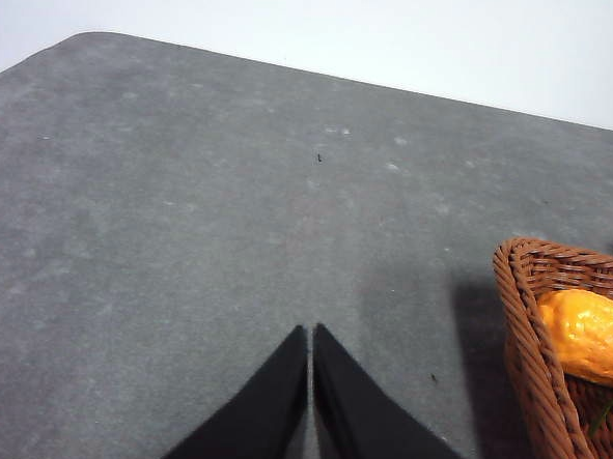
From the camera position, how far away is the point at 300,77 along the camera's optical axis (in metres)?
0.70

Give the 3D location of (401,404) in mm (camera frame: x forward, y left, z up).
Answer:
(258, -52, -95)

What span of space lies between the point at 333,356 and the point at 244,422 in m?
0.03

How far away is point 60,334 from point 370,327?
178 millimetres

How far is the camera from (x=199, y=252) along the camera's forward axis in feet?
1.09

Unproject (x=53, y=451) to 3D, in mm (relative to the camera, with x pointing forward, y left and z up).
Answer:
(207, 109, -96)

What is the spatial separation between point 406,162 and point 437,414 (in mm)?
317

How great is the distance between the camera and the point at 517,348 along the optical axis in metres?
0.23

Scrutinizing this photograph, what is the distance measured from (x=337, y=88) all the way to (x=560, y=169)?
31.8cm

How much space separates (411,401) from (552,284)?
0.12m

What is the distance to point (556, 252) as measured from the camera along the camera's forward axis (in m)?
0.29

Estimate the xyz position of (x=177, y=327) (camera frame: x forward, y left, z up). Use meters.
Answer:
(0.274, 0.074, -0.057)

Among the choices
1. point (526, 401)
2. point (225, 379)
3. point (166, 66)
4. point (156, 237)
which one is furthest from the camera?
point (166, 66)

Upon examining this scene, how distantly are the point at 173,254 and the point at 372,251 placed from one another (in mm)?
150

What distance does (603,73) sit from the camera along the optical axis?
71.1 cm

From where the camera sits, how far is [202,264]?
32.3cm

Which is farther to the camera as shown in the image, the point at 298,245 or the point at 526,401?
the point at 298,245

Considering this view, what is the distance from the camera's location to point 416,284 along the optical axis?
346mm

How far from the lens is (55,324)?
0.26 metres

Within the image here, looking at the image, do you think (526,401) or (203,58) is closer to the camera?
(526,401)

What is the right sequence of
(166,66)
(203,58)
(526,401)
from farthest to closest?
1. (203,58)
2. (166,66)
3. (526,401)

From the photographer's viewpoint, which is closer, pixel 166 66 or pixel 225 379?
pixel 225 379

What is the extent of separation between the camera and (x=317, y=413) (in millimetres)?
104
